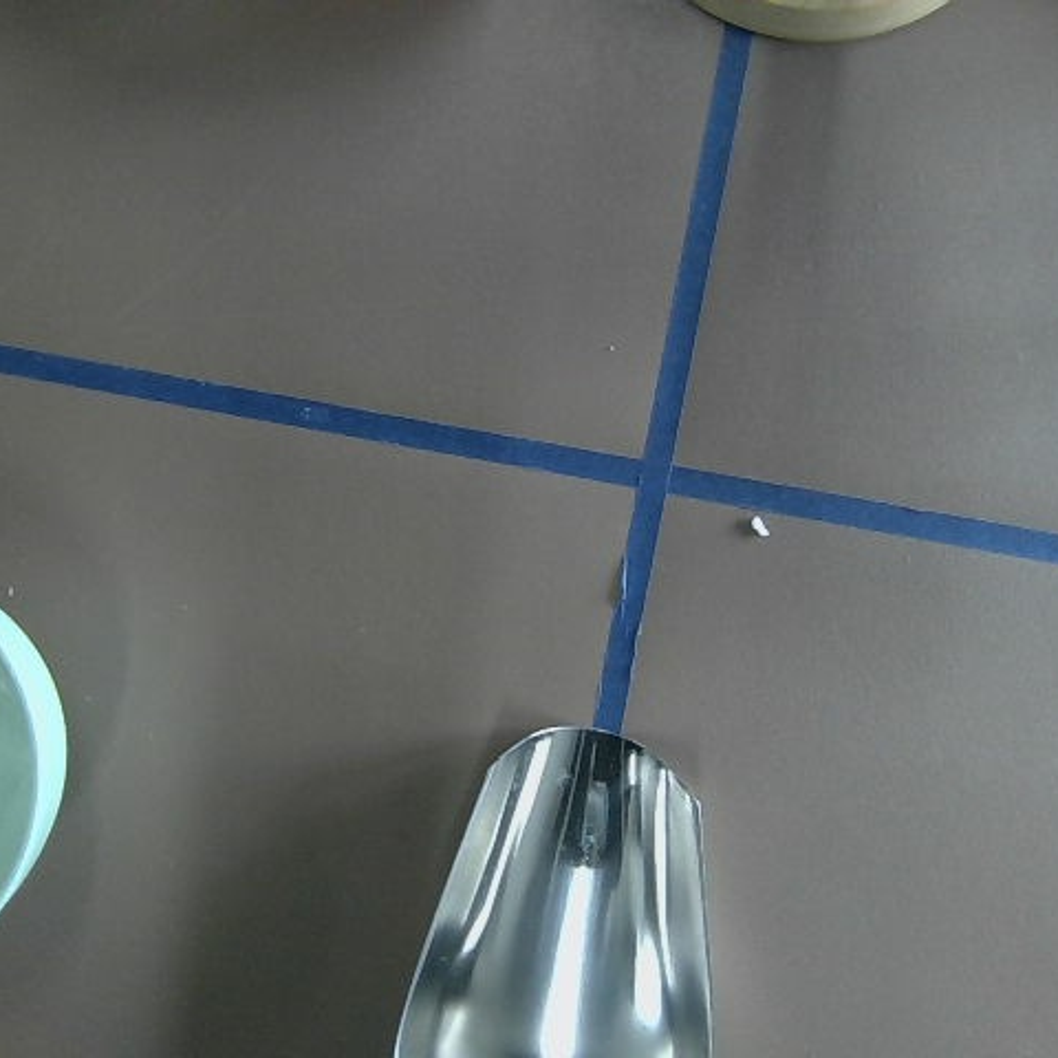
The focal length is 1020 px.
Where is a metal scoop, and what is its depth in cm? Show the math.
Location: (569, 937)
Edges: (444, 892), (702, 892)
Apparent size = 702 - 444 = 258 px
Real size ~ 8.5 cm
Distance from the camera = focal length * real size / apparent size = 1020 * 8.5 / 258 = 33.6 cm
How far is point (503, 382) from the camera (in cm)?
35.3
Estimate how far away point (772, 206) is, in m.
0.351
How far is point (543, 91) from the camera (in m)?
0.354
